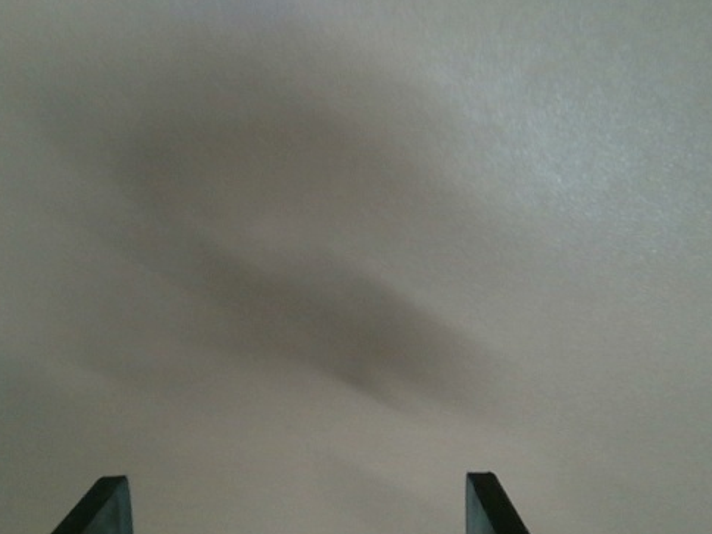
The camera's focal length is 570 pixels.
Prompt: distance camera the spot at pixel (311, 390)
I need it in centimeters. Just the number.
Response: 21.9

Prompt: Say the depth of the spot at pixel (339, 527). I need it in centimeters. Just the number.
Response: 23.5

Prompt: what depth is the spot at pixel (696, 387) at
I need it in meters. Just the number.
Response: 0.206

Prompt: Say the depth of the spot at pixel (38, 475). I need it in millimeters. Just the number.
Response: 240

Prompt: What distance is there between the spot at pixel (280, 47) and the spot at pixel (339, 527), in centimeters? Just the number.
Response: 18.8

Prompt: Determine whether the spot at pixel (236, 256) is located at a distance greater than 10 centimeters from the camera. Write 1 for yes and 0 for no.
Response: 1

